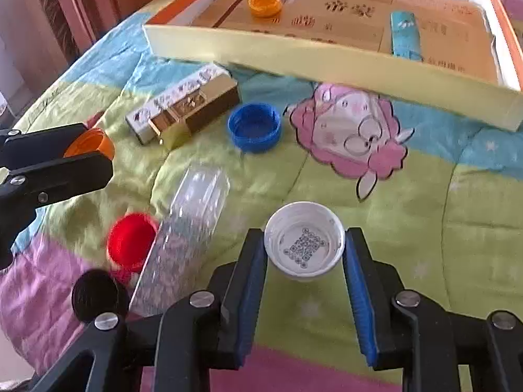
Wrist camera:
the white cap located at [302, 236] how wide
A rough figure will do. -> Approx. 3 cm.
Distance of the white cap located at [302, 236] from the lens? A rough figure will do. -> Approx. 12 cm.
